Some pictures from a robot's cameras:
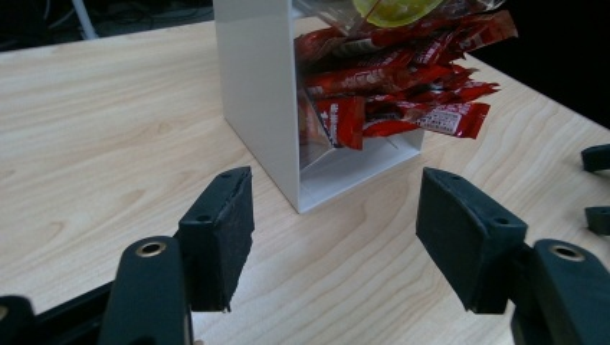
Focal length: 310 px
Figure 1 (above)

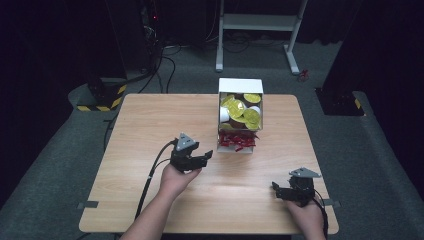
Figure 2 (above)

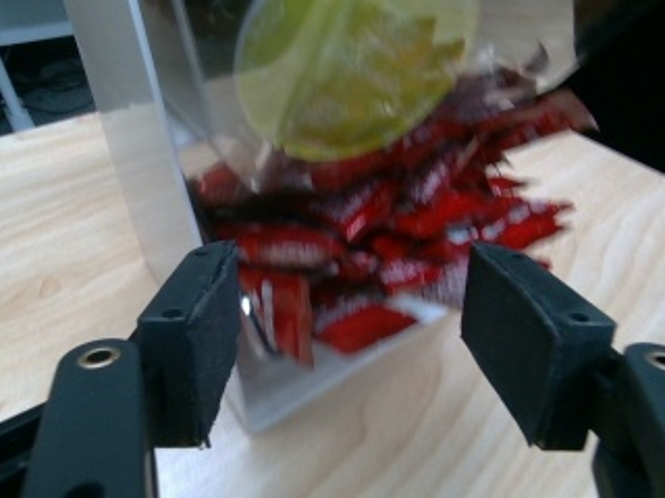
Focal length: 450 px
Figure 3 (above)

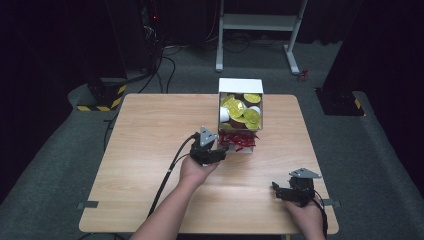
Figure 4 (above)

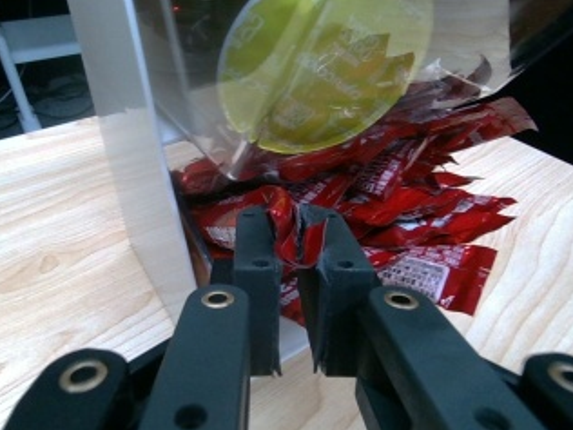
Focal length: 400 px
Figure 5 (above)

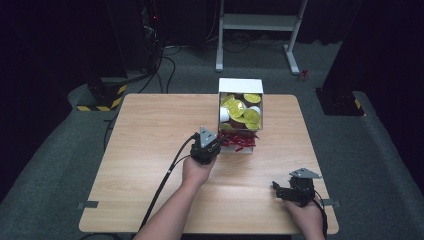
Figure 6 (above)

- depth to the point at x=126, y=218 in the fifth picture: 9.1in
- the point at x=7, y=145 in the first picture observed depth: 9.2in
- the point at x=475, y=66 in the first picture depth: 16.7in
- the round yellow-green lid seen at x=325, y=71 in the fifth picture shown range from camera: 3.6in
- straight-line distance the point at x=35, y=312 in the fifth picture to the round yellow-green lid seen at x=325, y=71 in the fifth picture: 8.4in
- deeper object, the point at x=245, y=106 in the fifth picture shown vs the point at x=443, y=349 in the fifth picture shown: the point at x=245, y=106 in the fifth picture shown
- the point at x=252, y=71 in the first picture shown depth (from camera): 8.0in
